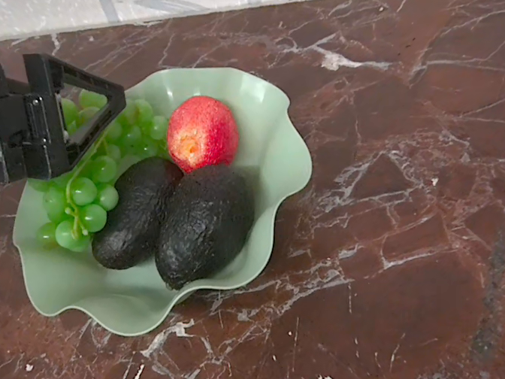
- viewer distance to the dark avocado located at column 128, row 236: 37.0 cm
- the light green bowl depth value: 36.6 cm
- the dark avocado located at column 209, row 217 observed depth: 34.9 cm
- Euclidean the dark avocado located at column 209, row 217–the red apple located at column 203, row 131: 6.9 cm
